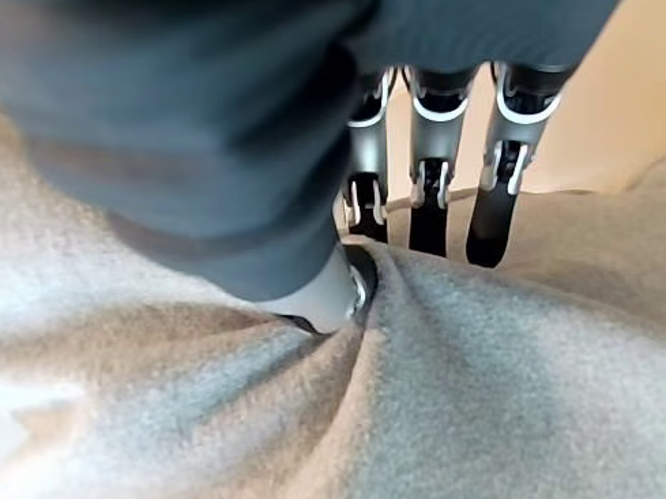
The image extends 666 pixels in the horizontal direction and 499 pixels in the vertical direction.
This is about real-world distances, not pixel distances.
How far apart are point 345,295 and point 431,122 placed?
5.4 cm

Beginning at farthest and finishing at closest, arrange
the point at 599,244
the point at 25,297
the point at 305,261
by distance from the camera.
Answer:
the point at 599,244, the point at 25,297, the point at 305,261

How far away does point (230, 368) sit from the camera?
0.10 meters

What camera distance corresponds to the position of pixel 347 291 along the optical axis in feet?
0.34

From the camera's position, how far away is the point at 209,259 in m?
0.08

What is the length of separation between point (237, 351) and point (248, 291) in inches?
0.82

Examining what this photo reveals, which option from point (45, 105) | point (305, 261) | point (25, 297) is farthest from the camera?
point (25, 297)

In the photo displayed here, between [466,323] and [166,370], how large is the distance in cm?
7.5

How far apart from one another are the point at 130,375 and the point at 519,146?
4.76 inches

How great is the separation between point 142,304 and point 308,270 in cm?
4.5

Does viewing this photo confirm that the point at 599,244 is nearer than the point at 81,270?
No

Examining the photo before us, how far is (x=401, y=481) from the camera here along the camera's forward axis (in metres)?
0.10

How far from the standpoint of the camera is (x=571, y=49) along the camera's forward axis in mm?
80

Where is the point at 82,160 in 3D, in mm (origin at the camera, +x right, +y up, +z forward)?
(-32, 11, 57)

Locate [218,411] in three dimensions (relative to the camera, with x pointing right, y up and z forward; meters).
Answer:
(-0.028, -0.039, 0.102)

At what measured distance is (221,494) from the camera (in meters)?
0.10

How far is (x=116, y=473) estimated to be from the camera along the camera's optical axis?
10.3cm

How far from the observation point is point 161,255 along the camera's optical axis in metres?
0.08

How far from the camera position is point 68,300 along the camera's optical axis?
10.6cm

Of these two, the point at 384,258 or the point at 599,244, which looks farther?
the point at 599,244

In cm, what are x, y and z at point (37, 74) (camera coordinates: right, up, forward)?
(-3.0, 1.7, 4.6)

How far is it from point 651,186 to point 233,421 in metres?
0.21

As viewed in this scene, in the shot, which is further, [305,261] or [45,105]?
[305,261]
